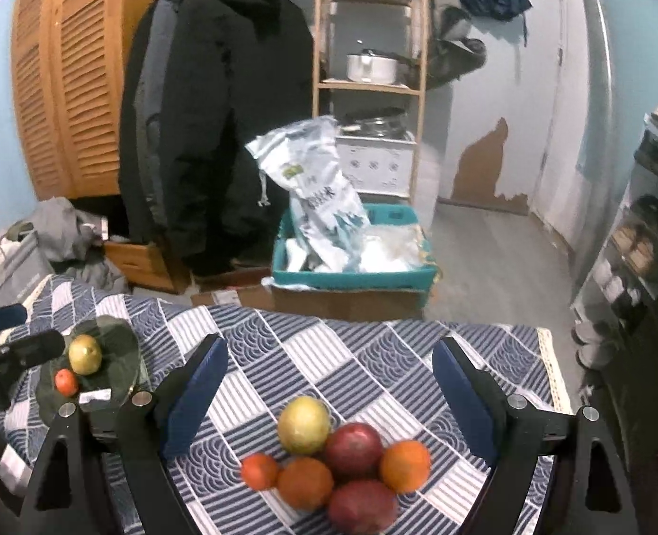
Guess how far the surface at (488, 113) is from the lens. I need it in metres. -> ~1.259 metres.
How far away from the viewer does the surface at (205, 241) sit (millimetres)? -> ~701 millimetres.
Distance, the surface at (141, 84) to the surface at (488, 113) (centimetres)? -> ~158.0 centimetres.
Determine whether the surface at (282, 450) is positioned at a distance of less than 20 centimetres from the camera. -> Nope.
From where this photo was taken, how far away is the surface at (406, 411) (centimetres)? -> ~35.6 centimetres.
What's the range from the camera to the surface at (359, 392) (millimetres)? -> ~380 millimetres.
